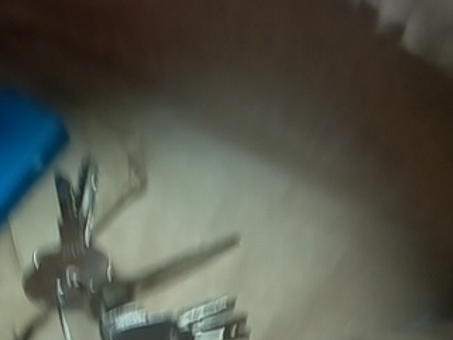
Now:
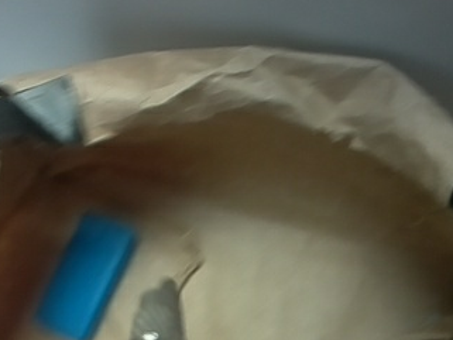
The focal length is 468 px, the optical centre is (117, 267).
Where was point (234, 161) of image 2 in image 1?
[219, 55]
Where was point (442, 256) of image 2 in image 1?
[452, 245]
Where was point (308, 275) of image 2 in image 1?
[278, 234]
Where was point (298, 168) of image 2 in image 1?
[302, 83]
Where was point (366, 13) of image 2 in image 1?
out of view
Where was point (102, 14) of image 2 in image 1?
out of view
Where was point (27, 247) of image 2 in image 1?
out of view
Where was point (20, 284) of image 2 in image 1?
out of view
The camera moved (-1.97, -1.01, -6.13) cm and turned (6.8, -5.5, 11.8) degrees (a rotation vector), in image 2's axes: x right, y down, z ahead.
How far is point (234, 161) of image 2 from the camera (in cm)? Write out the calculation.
Same point in image 1: (219, 55)
Lens distortion: small
Corrected for the turn = (219, 55) rotated by (-6.8, 5.5, -11.8) degrees = (222, 95)
Parallax in y = 95 − 161 = -66 px
Pixels from centre = 95 − 267 = -172 px
Depth = (focal length × move down − pixels from centre × move ahead) ÷ parallax = (468 × (-1.01) − (-172) × (-6.13)) ÷ (-66) = (-472.68 − 1054.36) ÷ (-66) = -1527.04 ÷ (-66) = 23.1 cm
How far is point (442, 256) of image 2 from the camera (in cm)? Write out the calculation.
Same point in image 1: (452, 245)
Lens distortion: too large to triangulate
Estimated depth ≈ 21.2 cm
